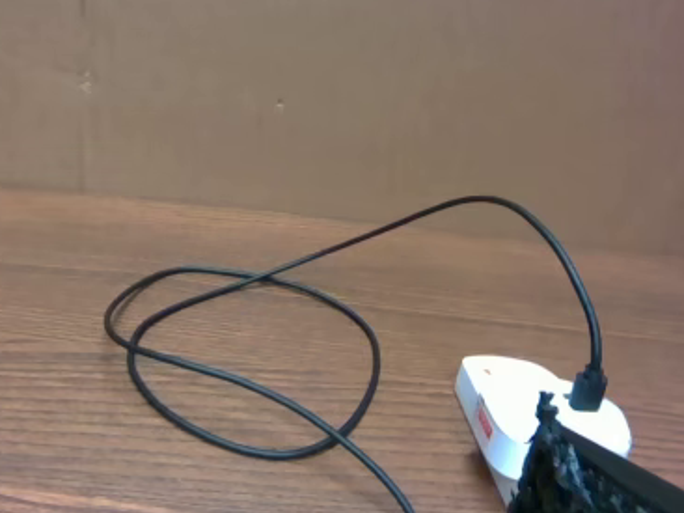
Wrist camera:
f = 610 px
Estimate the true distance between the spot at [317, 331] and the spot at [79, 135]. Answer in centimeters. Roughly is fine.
Approx. 33 centimeters
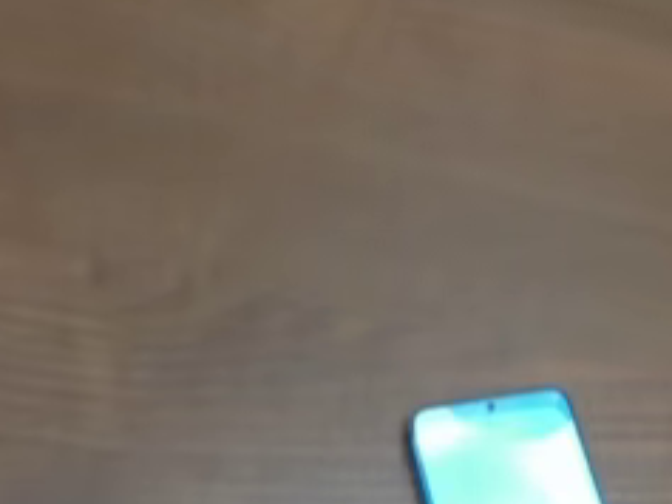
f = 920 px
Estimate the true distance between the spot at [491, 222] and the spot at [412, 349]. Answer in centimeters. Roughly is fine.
Approx. 9 centimeters
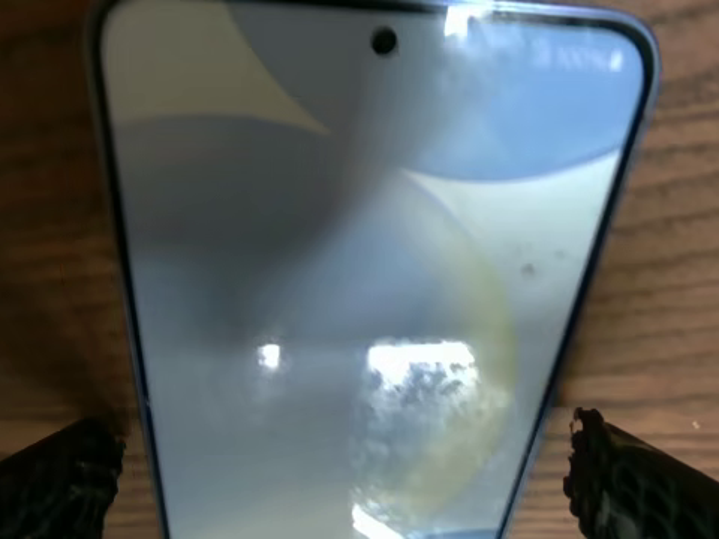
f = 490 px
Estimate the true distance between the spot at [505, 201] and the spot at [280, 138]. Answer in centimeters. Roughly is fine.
Approx. 4 centimeters
